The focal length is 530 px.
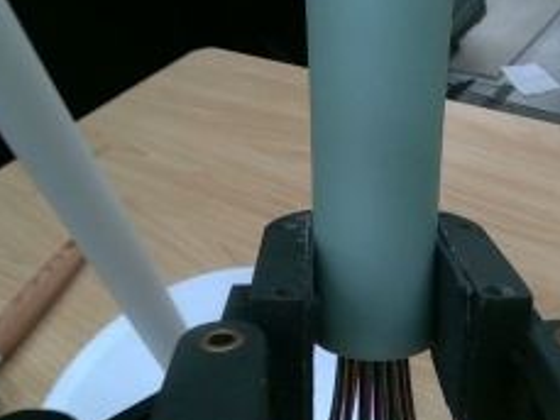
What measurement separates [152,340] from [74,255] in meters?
0.201

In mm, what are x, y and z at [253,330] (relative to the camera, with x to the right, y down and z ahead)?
(-3, 16, 72)

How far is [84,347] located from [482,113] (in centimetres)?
36.3

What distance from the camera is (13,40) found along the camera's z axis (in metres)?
0.152

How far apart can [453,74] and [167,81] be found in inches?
56.84

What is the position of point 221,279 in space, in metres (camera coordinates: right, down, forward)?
(-0.038, 0.046, 0.356)

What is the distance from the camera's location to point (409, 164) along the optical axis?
0.255ft

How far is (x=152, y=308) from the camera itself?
220 millimetres

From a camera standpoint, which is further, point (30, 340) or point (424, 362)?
point (30, 340)

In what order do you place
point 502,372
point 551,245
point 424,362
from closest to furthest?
point 502,372 → point 424,362 → point 551,245

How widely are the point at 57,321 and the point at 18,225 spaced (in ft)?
0.437

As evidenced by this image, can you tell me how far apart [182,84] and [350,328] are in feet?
1.845

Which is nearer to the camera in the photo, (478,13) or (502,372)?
(502,372)

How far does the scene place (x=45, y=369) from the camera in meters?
0.344

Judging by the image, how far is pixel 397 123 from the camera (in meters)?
0.076

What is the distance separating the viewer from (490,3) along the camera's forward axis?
219.3cm

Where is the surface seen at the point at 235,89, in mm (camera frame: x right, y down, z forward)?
(-44, -127, 579)

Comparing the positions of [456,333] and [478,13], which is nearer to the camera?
[456,333]

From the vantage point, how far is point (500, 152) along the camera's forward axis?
1.345 feet

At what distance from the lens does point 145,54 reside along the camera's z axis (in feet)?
4.501

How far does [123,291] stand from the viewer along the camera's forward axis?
0.211 metres

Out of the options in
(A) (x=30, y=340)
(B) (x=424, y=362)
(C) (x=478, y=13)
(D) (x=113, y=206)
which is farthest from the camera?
(C) (x=478, y=13)

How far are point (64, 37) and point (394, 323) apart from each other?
4.197 feet
